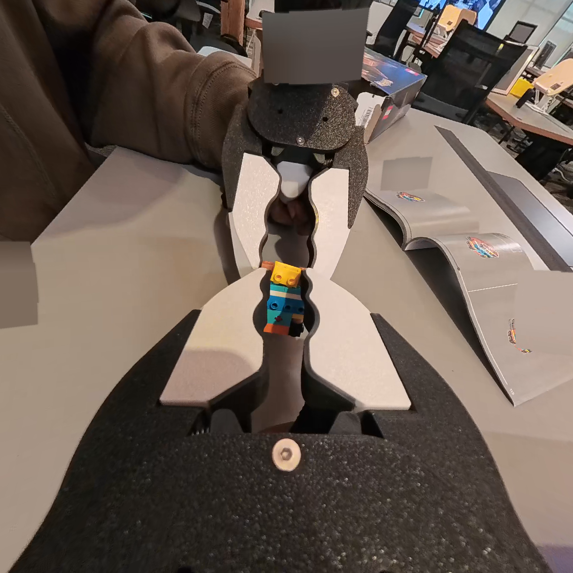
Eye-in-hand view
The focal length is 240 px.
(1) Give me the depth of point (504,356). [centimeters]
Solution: ~21.3 cm
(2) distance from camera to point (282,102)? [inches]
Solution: ~6.2 in
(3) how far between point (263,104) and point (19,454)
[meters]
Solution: ~0.234 m
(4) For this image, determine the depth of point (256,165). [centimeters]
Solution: ~15.8 cm
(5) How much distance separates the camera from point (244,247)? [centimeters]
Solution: ~15.4 cm
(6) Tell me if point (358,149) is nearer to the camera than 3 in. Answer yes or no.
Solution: no
